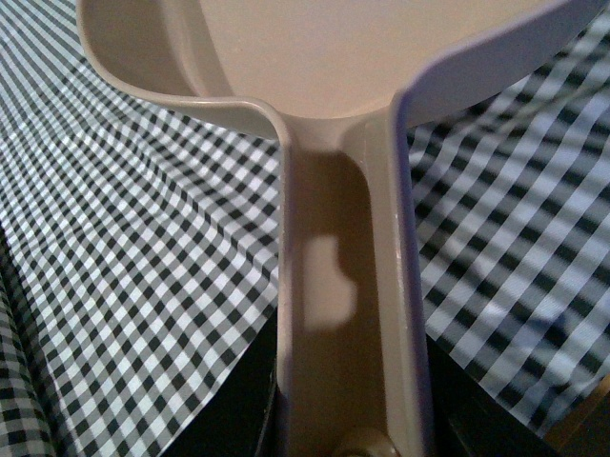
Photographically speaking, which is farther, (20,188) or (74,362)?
(20,188)

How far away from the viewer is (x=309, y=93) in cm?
17.9

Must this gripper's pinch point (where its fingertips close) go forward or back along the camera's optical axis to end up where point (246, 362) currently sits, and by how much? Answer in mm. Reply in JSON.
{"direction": "back", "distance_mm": 26}

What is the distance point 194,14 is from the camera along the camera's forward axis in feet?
0.700

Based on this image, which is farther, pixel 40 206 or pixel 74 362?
pixel 40 206

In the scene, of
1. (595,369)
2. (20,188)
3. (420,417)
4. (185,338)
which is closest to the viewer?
(420,417)

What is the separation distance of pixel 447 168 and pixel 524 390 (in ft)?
0.450

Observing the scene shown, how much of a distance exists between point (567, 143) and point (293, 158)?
205 millimetres

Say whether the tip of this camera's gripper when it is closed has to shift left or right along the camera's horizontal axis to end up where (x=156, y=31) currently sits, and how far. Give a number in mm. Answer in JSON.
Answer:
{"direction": "left", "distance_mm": 88}

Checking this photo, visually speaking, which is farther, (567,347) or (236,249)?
(236,249)

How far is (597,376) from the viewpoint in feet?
0.592

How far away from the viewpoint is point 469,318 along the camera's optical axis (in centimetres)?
21.3

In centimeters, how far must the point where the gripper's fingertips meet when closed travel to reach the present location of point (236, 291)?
19.5

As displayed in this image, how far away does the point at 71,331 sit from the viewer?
1.145 ft

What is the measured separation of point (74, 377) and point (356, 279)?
33.6 centimetres

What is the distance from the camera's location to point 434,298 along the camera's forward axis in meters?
0.224

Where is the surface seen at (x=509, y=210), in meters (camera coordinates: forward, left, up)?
(0.221, -0.120, 0.014)

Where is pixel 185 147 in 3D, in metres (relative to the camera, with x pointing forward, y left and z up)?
(0.380, 0.119, 0.087)

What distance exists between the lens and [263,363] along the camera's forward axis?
2.98 inches

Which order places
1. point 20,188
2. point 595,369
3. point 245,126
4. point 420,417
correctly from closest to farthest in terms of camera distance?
point 420,417 → point 245,126 → point 595,369 → point 20,188

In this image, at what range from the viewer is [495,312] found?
20.8 cm

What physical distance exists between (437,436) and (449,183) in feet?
0.664

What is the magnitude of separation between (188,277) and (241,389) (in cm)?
25.9

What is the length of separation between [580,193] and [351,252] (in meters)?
0.181

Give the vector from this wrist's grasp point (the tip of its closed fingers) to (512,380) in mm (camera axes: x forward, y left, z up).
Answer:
(93, -99, -54)

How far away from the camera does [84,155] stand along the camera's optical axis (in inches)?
17.95

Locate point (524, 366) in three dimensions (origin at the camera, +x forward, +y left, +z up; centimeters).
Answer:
(19.5, -11.4, -6.8)
